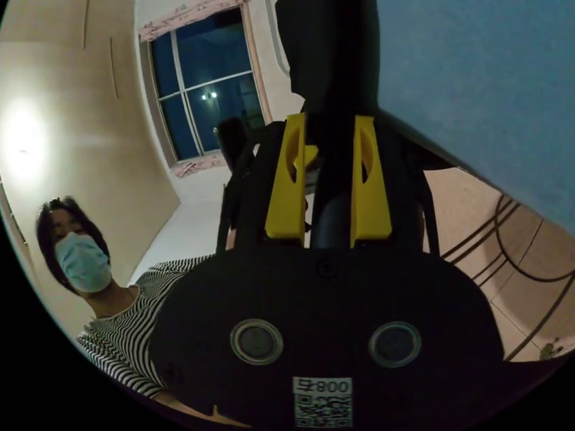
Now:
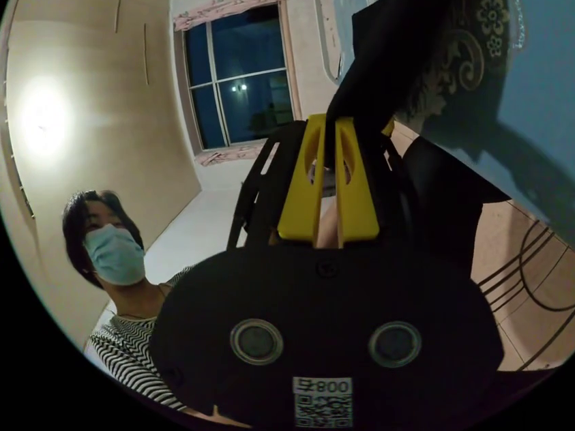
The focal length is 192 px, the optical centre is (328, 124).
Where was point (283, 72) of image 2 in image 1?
[250, 75]
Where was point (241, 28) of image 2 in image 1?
[205, 35]
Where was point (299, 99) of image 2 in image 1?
[268, 102]
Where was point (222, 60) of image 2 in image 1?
[190, 68]
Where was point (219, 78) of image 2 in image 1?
[186, 87]
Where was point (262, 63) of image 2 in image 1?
[230, 68]
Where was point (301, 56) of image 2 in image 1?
[267, 59]
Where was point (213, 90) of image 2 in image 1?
[182, 99]
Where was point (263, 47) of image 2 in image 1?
[230, 52]
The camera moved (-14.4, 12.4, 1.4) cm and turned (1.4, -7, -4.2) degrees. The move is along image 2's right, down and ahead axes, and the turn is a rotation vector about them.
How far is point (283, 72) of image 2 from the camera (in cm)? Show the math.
In image 1: (250, 75)
Lens distortion: small
Without the rotation = (250, 75) rotated by (-1.4, 7, 4.2) degrees = (280, 77)
Disparity in y = 77 - 72 = 5 px, too small to triangulate
Depth ~ 461.7 cm
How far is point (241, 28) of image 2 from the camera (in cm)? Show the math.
In image 1: (205, 35)
Lens distortion: too large to triangulate
Depth ~ 421.6 cm
